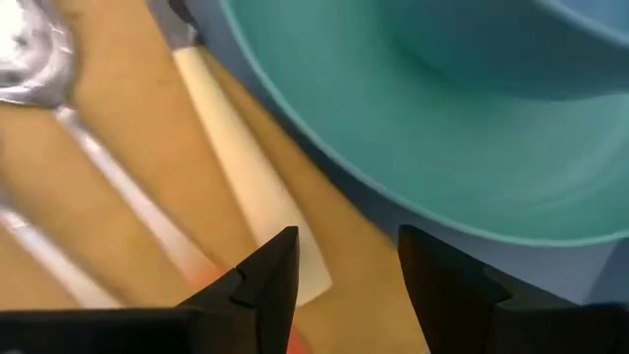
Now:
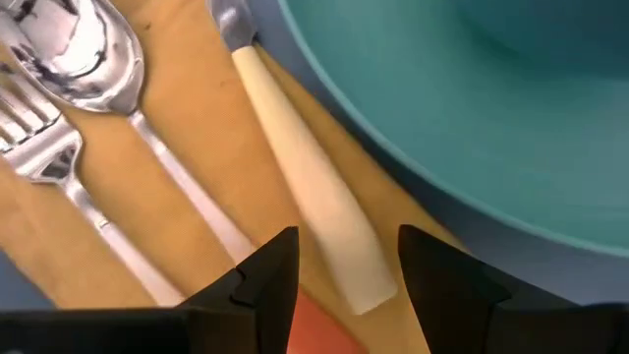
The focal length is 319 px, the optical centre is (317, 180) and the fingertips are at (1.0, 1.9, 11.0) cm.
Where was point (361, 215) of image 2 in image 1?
[298, 213]
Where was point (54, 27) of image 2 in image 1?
out of view
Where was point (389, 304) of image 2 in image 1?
[325, 297]
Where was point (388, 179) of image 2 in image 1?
[323, 178]
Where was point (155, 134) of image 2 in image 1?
[86, 130]
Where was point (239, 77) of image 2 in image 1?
[180, 76]
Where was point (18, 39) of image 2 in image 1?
out of view
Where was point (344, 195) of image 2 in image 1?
[283, 194]
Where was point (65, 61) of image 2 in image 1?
out of view
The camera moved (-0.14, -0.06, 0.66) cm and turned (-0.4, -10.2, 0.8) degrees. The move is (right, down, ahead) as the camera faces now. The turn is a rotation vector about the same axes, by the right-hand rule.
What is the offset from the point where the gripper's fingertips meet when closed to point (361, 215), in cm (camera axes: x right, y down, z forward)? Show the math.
In image 1: (298, 213)
Lens distortion: small
With the camera's turn undone = (298, 213) rotated by (0.4, 10.2, -0.8) degrees = (355, 211)
Disparity in x = 355 - 361 = -6 px, too small to triangulate
Depth by eye ≈ 10.8 cm
Right of the camera = (x - centre x) · depth / focal length = (361 - 317) · 10.8 / 319 = 1.5 cm
Down from the camera = (y - centre y) · depth / focal length = (215 - 180) · 10.8 / 319 = 1.2 cm
Offset = (right, down, depth) - fingertips = (1.5, 1.2, 10.8) - (1.0, 1.9, 11.0) = (0.5, -0.7, -0.2) cm
Between the fingers? yes
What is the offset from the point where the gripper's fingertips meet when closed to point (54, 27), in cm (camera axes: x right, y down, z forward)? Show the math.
In image 1: out of view, so can't triangulate
Depth by eye ≈ 11.6 cm
Right of the camera ≈ -9.7 cm
Down from the camera ≈ -5.7 cm
Offset = (right, down, depth) - fingertips = (-9.7, -5.7, 11.6) - (1.0, 1.9, 11.0) = (-10.7, -7.6, 0.6) cm
Between the fingers? no
